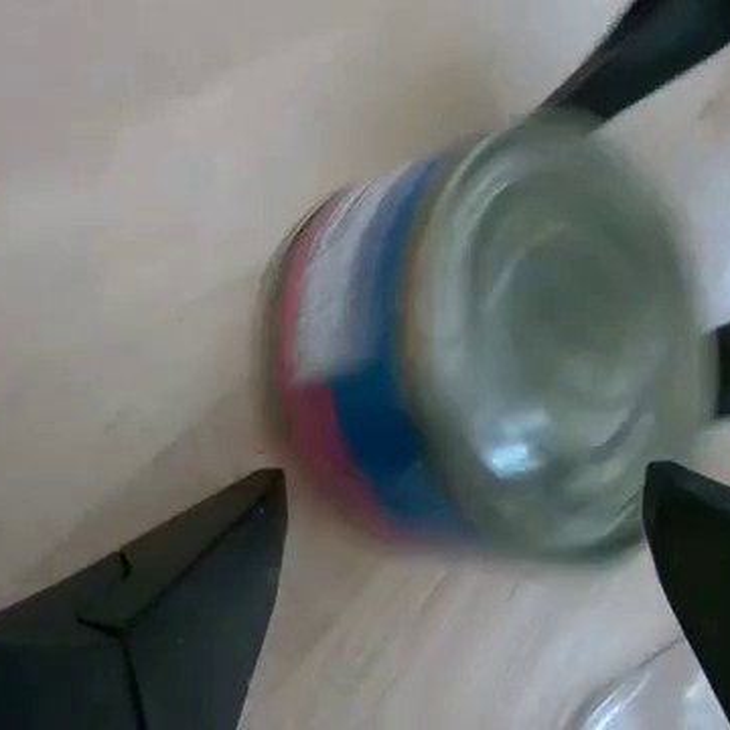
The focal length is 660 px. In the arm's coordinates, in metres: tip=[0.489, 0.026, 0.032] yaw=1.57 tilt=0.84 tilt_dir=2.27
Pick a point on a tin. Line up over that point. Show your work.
Tin: at (507, 355)
Where the gripper would land: (461, 486)
Offset right in the image ~ -0.005 m, after correcting for the viewing angle (in raw pixels, the point is right of the landing spot)
Offset up in the image ~ 0.019 m
Image right, in the arm's axes = (cos(yaw), sin(yaw)) = (cos(1.57), sin(1.57)) = (0.001, 1.000)
Image up, in the arm's axes = (-sin(yaw), cos(yaw)) = (-1.000, 0.001)
Move = offset right * image right + offset up * image up = -0.005 * (0.001, 1.000) + 0.019 * (-1.000, 0.001) = (-0.019, -0.005) m
New position = tip + move = (0.489, 0.026) + (-0.019, -0.005) = (0.470, 0.021) m
Length of the move = sqrt((-0.019)**2 + (-0.005)**2) = 0.01965 m
Lined up to begin with (within 0.02 m)? 0.01965 < 0.02, so yes
